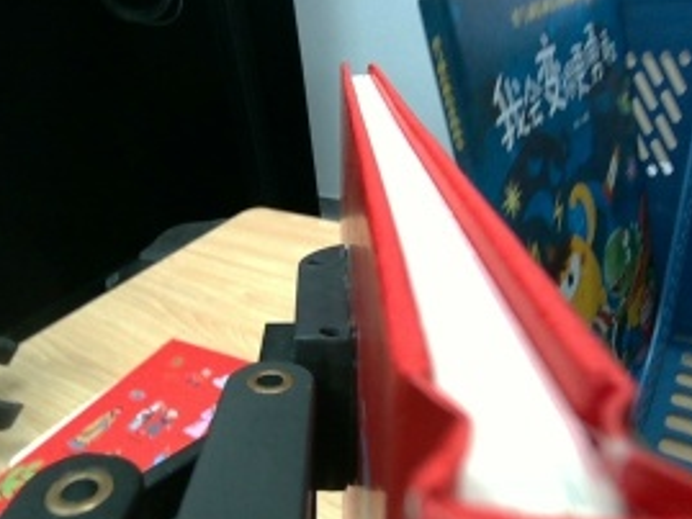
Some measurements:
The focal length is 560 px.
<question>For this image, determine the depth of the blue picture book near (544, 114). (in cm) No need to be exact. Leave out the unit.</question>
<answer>29</answer>
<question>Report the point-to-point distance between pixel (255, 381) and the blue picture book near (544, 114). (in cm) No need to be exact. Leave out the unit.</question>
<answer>26</answer>
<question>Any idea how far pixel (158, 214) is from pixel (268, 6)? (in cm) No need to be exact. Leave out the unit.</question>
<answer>74</answer>
